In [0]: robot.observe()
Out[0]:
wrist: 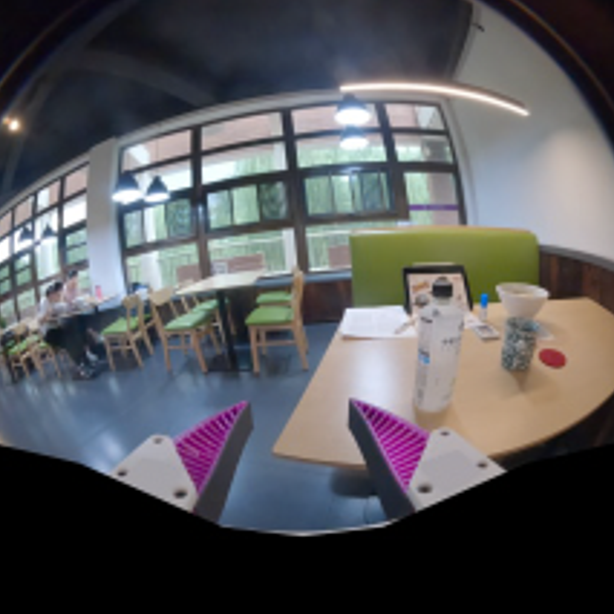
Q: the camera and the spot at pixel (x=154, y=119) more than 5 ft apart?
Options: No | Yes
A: Yes
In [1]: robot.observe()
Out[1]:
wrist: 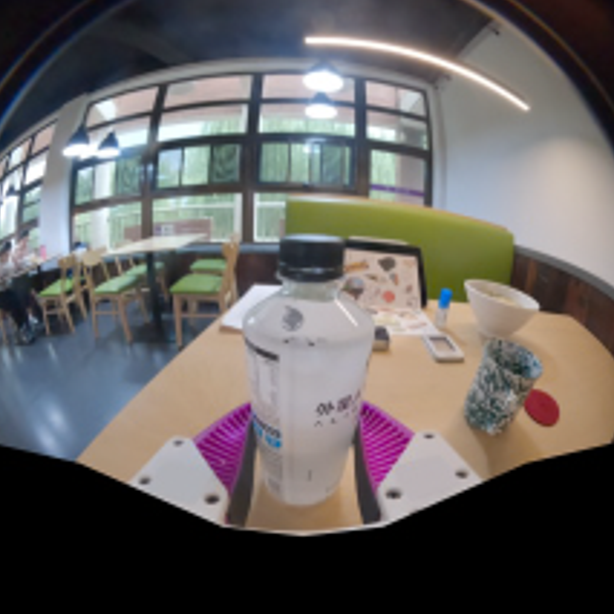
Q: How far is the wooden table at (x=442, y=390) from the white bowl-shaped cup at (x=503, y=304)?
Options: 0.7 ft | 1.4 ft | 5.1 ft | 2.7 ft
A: 0.7 ft
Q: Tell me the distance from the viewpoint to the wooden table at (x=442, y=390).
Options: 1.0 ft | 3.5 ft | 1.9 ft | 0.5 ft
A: 1.0 ft
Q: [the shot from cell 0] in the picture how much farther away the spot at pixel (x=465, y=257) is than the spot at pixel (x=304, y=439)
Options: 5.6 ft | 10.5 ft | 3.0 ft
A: 3.0 ft
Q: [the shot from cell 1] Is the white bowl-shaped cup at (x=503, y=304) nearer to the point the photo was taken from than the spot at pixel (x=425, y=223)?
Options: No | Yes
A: Yes
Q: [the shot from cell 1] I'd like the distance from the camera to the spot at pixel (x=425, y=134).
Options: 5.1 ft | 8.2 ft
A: 8.2 ft
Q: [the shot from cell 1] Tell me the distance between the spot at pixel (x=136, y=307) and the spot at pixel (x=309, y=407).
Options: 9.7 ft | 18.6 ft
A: 9.7 ft
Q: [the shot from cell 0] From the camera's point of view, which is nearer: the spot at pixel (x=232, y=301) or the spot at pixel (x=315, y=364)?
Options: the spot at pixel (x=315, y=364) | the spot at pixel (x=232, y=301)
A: the spot at pixel (x=315, y=364)
